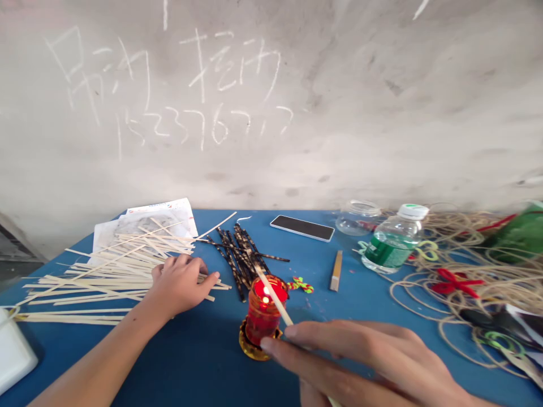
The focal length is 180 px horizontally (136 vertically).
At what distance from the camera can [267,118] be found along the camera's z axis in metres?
0.504

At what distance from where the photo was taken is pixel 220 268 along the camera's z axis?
0.357 m

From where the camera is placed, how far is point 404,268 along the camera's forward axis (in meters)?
0.446

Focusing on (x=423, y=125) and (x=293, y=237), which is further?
(x=423, y=125)

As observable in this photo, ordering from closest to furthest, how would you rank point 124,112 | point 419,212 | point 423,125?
point 419,212 < point 124,112 < point 423,125

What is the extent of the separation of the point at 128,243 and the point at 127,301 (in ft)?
0.669

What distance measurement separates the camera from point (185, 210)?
0.605 meters

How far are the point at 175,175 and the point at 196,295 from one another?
0.504 metres

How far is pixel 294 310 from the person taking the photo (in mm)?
310

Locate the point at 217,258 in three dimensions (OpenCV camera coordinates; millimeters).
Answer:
(-120, 166, 384)

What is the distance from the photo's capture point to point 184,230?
47.6cm

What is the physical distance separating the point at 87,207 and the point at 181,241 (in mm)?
547

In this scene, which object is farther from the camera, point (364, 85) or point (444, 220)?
point (444, 220)

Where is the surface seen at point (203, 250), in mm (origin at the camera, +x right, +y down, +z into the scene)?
(-164, 152, 405)

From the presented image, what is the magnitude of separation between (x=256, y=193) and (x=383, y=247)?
405mm

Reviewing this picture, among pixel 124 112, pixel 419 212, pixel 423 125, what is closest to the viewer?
pixel 419 212

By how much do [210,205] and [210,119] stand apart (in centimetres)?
37.7

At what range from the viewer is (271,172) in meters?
0.611

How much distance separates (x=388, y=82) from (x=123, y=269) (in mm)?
825

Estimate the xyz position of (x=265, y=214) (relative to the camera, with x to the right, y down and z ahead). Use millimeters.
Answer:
(-24, 51, 629)

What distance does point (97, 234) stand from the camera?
1.349ft

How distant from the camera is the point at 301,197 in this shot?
26.85 inches

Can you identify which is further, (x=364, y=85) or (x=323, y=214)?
(x=323, y=214)
